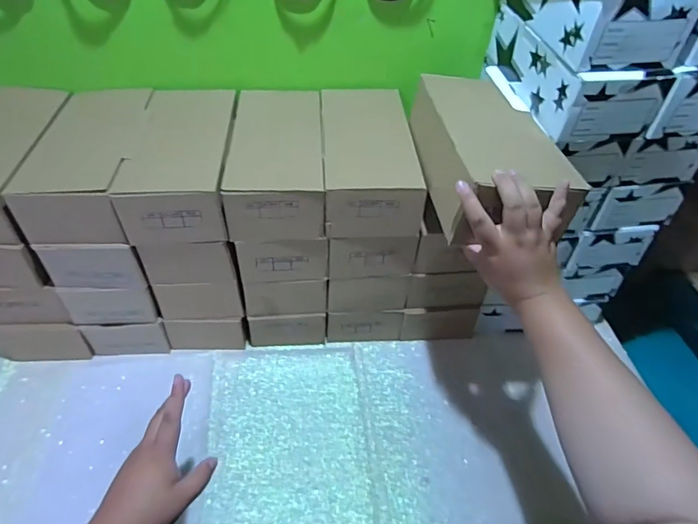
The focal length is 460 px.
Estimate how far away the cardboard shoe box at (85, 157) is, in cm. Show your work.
Endpoints: (78, 92), (78, 244)
Real size ≈ 24.5 cm
Size in the image = 244 - 92 = 152 px
Depth = focal length · real size / size in the image = 460 · 24.5 / 152 = 74.1 cm
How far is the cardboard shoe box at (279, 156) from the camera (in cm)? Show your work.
Endpoints: (272, 90), (272, 241)
Real size ≈ 24.3 cm
Size in the image = 241 - 90 = 151 px
Depth = focal length · real size / size in the image = 460 · 24.3 / 151 = 74.0 cm
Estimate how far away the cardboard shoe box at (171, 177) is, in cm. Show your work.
Endpoints: (169, 90), (169, 244)
Real size ≈ 24.1 cm
Size in the image = 244 - 90 = 154 px
Depth = focal length · real size / size in the image = 460 · 24.1 / 154 = 72.0 cm
